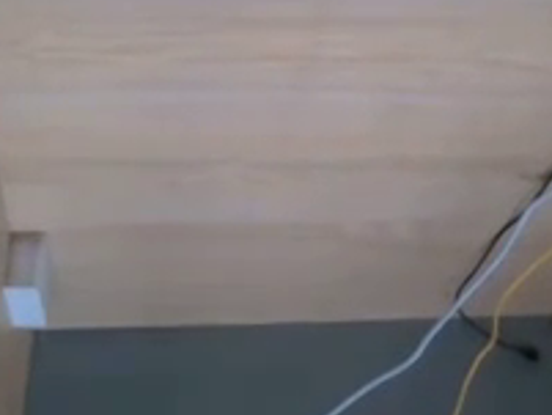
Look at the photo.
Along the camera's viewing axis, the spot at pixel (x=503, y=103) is 102.3 cm out.
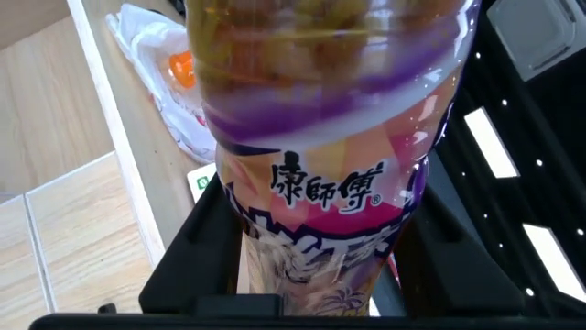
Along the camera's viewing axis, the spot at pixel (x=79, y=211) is 34.4 cm out.
